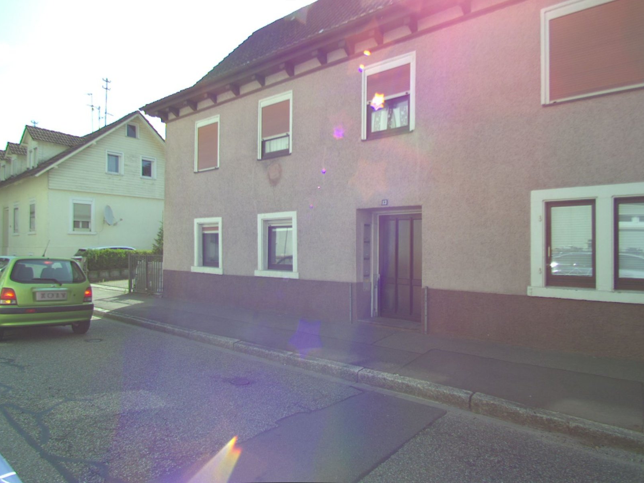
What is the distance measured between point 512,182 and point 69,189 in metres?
20.1

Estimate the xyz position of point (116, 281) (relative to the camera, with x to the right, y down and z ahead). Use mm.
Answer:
(-9005, 1711, 16989)

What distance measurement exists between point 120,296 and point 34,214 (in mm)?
11416

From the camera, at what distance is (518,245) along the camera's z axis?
20.5 feet

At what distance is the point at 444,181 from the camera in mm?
6874

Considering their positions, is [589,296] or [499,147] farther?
[499,147]

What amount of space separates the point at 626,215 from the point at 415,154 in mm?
3073

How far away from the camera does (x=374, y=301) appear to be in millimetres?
8154

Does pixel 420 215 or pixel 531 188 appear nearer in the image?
pixel 531 188

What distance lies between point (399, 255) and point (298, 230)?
7.33ft

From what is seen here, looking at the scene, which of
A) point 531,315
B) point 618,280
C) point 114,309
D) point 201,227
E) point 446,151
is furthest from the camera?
point 201,227

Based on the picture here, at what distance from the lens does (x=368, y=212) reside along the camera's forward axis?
8103 millimetres

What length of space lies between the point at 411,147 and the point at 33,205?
2070 centimetres

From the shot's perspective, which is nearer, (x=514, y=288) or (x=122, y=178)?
(x=514, y=288)

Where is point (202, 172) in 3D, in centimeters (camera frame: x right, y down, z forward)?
(-327, -183, 1077)

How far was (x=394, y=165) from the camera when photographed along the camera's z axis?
7416 mm

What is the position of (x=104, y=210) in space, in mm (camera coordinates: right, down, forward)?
(-11448, -1579, 20339)

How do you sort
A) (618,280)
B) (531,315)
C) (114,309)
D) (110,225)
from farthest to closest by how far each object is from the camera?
(110,225) → (114,309) → (531,315) → (618,280)

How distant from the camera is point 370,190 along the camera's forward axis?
767 centimetres

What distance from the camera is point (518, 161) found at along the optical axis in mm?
6274

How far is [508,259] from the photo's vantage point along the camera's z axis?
6333mm

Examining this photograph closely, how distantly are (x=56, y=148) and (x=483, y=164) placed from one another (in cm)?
2151

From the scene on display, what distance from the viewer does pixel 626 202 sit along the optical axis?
5.73m
